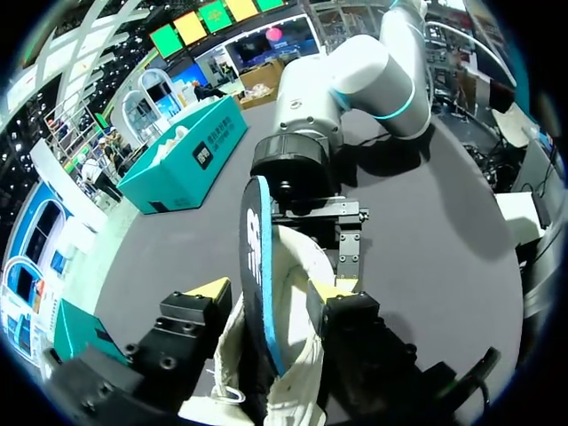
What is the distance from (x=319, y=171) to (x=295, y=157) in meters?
0.024

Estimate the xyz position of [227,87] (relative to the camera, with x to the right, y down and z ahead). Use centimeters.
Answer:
(-156.7, -395.3, 486.5)

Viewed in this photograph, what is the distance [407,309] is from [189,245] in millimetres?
372

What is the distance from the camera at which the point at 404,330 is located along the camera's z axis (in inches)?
5.38

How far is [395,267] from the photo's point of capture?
0.187 metres

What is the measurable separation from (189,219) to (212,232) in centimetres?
9.5

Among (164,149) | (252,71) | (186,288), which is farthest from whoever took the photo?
(252,71)

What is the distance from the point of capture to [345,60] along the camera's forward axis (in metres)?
0.169

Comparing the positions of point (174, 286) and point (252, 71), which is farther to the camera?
point (252, 71)

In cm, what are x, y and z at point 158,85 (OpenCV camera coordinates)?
(-368.9, -393.3, 396.3)

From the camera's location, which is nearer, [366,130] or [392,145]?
[392,145]

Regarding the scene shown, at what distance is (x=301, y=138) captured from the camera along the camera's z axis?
15.1 centimetres

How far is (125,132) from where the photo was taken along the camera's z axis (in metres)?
3.715

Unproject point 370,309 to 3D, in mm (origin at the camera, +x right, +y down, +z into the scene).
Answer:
(43, 44, 70)

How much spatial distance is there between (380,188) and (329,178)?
0.509 ft

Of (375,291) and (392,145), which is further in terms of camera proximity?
(392,145)

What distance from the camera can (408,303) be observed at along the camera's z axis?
15.3cm

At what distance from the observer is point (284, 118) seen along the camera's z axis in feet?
0.689

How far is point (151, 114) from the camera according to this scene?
4046mm

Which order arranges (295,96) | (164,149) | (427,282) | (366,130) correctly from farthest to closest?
(164,149) > (366,130) > (295,96) > (427,282)

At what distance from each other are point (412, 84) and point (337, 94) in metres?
0.114

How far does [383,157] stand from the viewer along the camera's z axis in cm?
30.4

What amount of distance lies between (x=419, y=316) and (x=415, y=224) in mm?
123
